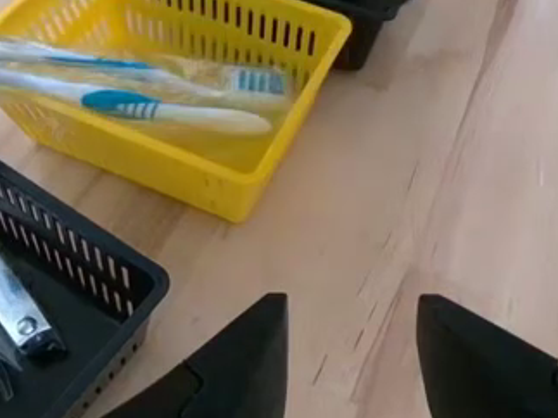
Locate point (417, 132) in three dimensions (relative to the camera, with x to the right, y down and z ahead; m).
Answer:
(0.077, -0.042, 0.309)

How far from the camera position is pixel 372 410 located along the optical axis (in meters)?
0.22

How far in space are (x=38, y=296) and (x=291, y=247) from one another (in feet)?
0.37

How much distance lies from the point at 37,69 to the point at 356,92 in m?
0.17

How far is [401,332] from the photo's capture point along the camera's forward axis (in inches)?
9.56

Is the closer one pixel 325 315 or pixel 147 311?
pixel 147 311

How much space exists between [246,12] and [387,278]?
0.501ft

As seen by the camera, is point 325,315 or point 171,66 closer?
point 325,315

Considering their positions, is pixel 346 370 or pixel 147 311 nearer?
pixel 147 311

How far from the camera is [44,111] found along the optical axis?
245mm

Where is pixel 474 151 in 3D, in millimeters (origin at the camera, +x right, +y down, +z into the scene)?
(107, -32, 302)

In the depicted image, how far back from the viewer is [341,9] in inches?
11.43

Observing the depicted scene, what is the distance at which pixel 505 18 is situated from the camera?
1.203 feet

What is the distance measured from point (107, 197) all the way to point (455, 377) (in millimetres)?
225

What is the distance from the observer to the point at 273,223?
27.2 centimetres

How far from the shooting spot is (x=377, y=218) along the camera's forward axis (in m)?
0.28

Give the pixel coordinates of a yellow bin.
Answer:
[249, 152]

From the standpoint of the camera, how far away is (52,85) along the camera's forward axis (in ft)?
0.78
